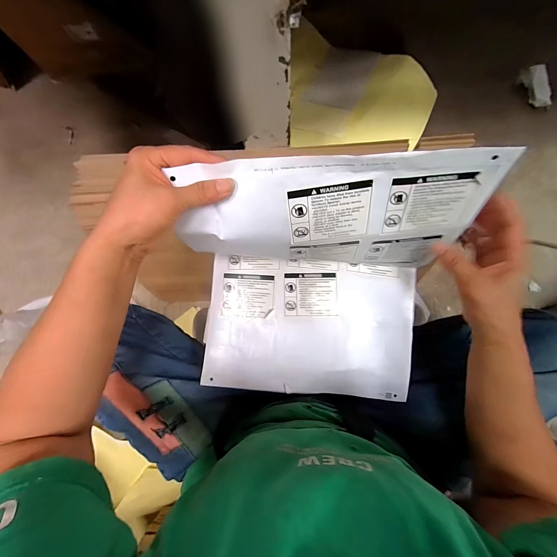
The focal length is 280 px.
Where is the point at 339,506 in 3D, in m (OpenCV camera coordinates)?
(0.043, 0.162, 0.198)

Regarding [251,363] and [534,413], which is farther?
[251,363]

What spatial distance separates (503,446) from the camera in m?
0.298

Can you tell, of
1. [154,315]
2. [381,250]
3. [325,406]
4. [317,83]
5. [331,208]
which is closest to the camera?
[331,208]

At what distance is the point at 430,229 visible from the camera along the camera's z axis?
0.305 meters

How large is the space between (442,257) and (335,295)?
0.530 feet

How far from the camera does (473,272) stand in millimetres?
294

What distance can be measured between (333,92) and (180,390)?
0.657m

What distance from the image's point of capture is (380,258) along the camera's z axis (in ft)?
1.193

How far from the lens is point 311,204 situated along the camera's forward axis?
0.886ft

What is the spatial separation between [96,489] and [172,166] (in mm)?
267

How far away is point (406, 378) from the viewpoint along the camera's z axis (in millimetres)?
421

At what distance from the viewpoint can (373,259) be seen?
14.41 inches

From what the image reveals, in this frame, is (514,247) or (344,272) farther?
(344,272)

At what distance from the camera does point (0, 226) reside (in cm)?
94.1

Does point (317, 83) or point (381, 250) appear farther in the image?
point (317, 83)

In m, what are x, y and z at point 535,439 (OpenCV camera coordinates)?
(0.265, 0.166, 0.287)

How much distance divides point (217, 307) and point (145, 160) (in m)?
0.254

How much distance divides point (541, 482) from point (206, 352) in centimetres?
41.3

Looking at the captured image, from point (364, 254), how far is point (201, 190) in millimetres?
212

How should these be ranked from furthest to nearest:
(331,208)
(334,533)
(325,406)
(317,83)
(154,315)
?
(317,83), (154,315), (325,406), (331,208), (334,533)

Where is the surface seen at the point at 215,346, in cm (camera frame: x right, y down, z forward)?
(-9.7, 10.5, 43.2)

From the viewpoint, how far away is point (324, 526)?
0.612 ft
